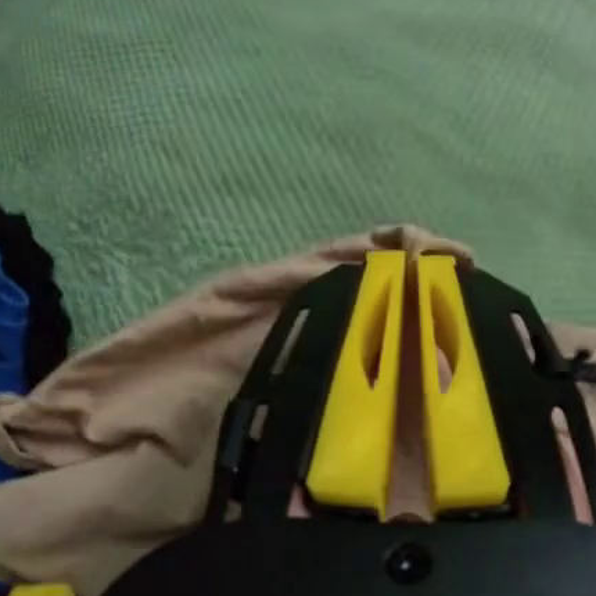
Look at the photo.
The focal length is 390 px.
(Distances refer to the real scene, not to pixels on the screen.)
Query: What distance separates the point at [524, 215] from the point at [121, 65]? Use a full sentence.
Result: The point at [524, 215] and the point at [121, 65] sit about 30.0 cm from each other.
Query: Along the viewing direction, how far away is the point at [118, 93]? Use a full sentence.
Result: In this image, the depth of the point at [118, 93] is roughly 24.5 cm.
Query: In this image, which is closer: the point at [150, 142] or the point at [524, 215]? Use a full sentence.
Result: Between the point at [150, 142] and the point at [524, 215], the one that comes first in depth is the point at [524, 215].
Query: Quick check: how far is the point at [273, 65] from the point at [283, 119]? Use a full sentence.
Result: distance from the point at [273, 65] to the point at [283, 119] is roughly 4.2 cm
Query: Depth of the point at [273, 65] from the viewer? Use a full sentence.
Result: The distance from the camera to the point at [273, 65] comes out to 22.8 cm.
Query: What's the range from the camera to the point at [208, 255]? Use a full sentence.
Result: The range from the camera to the point at [208, 255] is 22.9 cm.
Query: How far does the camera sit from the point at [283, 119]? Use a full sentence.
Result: The distance between the lens and the point at [283, 119] is 22.5 cm.
